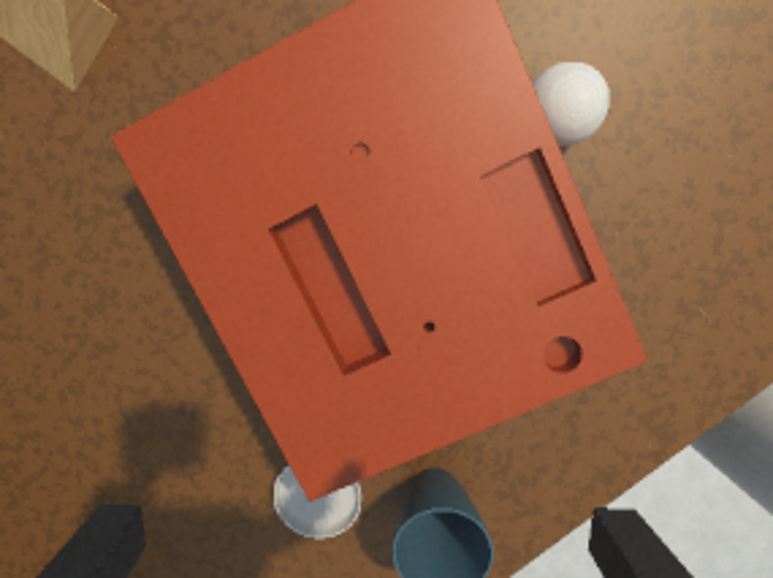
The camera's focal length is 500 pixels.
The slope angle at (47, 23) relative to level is 45 deg.
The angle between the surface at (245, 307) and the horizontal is 0 deg.
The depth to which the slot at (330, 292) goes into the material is 1.6 centimetres.
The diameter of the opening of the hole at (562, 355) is 1.9 centimetres.
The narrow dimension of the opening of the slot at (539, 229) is 3.0 centimetres.
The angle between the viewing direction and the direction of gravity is 11 deg.
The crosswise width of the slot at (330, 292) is 2.7 centimetres.
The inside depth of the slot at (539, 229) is 0.8 centimetres.
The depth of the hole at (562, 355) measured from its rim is 1.0 centimetres.
